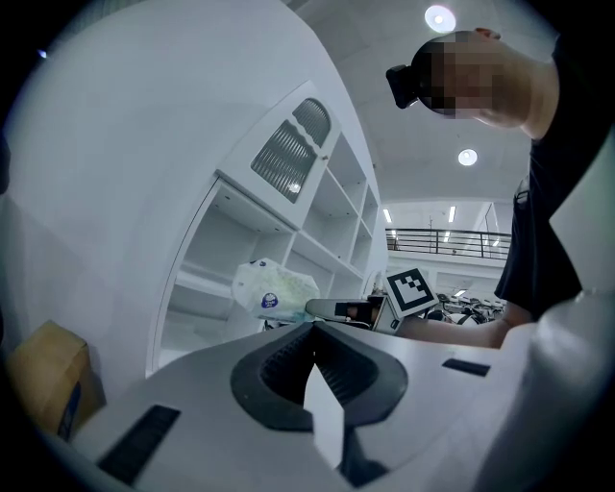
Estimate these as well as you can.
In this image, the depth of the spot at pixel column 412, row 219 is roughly 467 cm.
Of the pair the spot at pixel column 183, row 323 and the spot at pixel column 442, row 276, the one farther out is the spot at pixel column 442, row 276.
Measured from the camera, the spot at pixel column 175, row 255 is 24 cm away.
